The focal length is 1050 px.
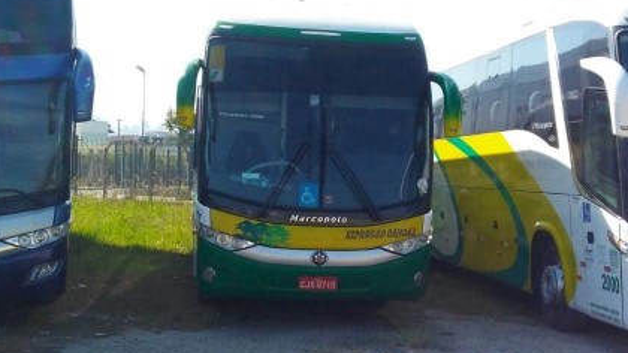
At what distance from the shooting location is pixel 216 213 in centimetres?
1141

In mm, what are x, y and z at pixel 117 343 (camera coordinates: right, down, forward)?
(-2072, 1761, 11172)

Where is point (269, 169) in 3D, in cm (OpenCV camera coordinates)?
(-48, -7, 1148)

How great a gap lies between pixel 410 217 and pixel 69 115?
12.8 ft

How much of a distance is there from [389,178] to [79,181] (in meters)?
20.6

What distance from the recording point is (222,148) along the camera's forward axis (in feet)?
37.9

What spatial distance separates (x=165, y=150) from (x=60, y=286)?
54.6ft

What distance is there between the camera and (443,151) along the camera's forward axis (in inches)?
649

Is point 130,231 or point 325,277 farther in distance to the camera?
point 130,231

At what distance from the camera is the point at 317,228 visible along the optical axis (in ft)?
37.2

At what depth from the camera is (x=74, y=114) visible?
11775mm

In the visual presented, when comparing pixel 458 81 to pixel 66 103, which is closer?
pixel 66 103

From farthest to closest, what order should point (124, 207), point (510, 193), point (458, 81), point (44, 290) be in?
point (124, 207), point (458, 81), point (510, 193), point (44, 290)

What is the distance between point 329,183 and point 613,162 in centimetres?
306

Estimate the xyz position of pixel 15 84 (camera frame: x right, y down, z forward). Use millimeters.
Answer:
(-3184, -981, 11446)

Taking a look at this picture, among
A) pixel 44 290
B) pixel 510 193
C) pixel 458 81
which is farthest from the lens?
pixel 458 81

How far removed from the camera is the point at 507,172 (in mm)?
13542

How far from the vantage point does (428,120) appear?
38.8 feet

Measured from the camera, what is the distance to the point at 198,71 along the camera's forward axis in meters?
11.9

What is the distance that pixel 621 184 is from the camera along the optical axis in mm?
10081

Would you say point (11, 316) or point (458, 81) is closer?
point (11, 316)

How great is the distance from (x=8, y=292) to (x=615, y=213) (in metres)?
6.26

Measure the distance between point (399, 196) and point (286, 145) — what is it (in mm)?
1375
